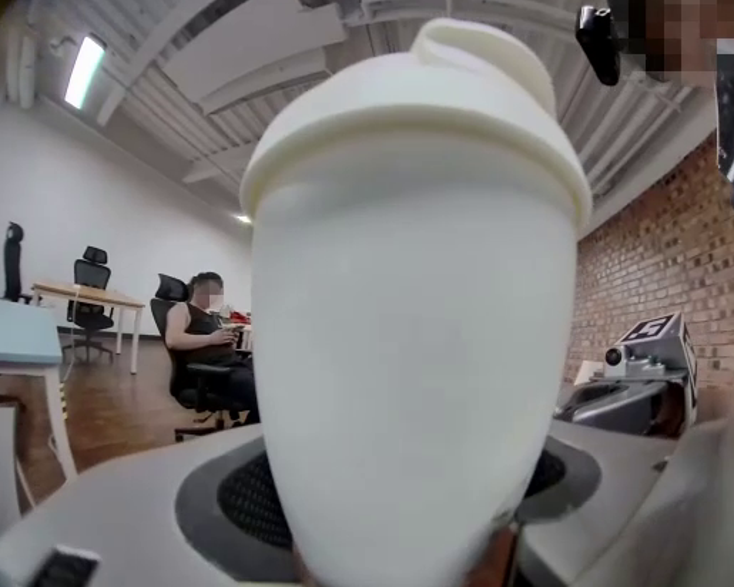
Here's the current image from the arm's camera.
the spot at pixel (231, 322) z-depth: 2299mm
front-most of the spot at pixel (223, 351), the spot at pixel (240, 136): The spot at pixel (223, 351)
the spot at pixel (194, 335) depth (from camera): 1102mm
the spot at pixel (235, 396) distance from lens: 1034mm
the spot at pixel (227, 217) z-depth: 3837mm
